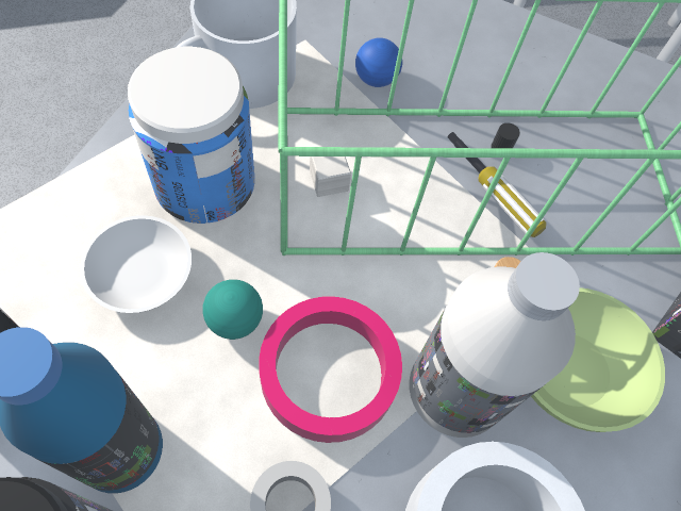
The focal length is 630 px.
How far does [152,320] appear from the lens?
18.26 inches

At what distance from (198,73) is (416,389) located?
10.25 inches

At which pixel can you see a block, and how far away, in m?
[330, 175], 0.503 m

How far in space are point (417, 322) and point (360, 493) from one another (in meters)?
0.131

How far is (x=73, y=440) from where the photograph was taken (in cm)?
29.2

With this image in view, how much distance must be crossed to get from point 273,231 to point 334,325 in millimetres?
93

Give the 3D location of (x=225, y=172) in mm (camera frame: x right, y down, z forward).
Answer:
(-83, -59, 452)

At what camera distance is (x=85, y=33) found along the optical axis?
171.0 cm

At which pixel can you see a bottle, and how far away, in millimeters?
[496, 345], 322 millimeters

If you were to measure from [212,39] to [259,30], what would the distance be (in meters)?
0.102

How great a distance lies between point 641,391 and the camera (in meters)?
0.447

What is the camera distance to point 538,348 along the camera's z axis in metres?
0.319

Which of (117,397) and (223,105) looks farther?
(223,105)

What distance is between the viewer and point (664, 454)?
1.468 feet

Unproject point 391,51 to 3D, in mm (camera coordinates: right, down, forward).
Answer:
(44, -178, 554)

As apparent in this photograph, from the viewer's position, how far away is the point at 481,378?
336 mm

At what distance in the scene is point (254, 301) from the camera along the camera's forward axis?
0.439m
